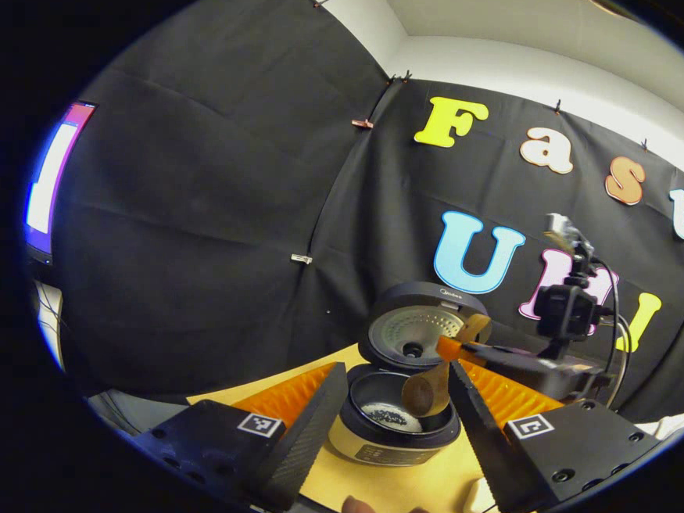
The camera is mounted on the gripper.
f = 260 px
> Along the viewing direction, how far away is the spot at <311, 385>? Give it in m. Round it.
Somewhere near 0.12 metres.
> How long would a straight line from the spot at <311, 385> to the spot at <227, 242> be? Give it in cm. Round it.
Just about 83 centimetres.
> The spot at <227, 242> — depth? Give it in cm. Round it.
84 centimetres or so.
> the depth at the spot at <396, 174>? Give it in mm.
The camera is 1036 millimetres from the spot at <396, 174>.
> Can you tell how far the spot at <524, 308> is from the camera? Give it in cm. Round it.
Maybe 72 centimetres.
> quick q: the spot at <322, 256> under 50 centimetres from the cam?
no
